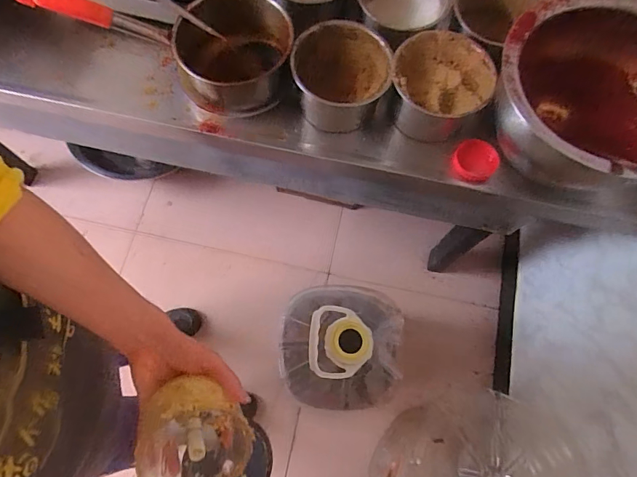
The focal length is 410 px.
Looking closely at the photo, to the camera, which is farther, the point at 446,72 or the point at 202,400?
the point at 446,72

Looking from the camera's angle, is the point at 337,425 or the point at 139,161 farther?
the point at 139,161

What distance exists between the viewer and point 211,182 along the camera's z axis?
1.30 metres

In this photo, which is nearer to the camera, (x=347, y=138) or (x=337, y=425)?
(x=347, y=138)

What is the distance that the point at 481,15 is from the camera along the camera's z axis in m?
0.65

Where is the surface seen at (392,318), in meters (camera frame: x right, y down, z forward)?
(0.147, 0.159, 0.819)

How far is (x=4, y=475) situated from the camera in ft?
1.33

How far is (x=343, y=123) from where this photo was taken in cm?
65.5

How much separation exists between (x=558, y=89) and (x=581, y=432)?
1.970 ft

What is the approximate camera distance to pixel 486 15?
65.1 cm

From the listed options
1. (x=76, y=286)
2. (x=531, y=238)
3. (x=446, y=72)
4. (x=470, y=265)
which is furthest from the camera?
(x=470, y=265)

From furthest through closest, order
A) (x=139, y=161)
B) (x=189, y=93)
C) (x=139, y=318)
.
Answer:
1. (x=139, y=161)
2. (x=189, y=93)
3. (x=139, y=318)

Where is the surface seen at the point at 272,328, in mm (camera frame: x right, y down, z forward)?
(-136, 264, 1207)

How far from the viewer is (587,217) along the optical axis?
0.63 metres

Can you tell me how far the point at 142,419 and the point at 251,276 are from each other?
867 mm

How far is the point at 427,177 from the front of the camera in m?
0.65

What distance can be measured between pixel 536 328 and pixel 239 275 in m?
0.81

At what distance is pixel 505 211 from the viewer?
2.195 feet

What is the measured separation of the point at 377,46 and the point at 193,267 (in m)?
0.87

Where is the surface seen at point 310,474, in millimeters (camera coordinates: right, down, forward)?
(-20, 623, 1084)

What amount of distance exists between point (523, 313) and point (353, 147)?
656mm

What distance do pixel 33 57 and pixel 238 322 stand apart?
809 millimetres

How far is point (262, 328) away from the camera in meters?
1.21
